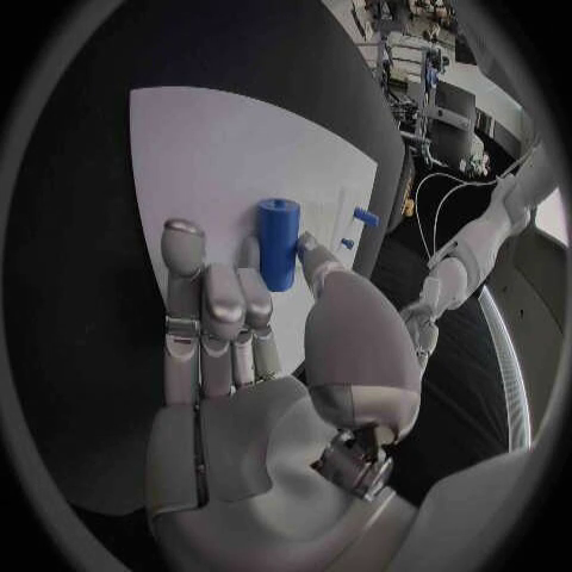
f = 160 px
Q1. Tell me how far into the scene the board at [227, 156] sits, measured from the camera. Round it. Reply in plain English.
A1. The camera is separated from the board at [227, 156] by 9cm.

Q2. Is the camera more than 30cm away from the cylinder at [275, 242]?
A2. no

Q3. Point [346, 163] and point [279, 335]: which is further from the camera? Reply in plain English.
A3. For point [346, 163] versus point [279, 335], the deeper object is point [279, 335].

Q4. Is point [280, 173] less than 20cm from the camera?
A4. yes

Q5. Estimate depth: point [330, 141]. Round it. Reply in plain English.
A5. In this image, the depth of point [330, 141] is roughly 15cm.

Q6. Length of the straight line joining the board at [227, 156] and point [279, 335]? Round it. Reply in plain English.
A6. The distance separating the board at [227, 156] and point [279, 335] is roughly 20cm.

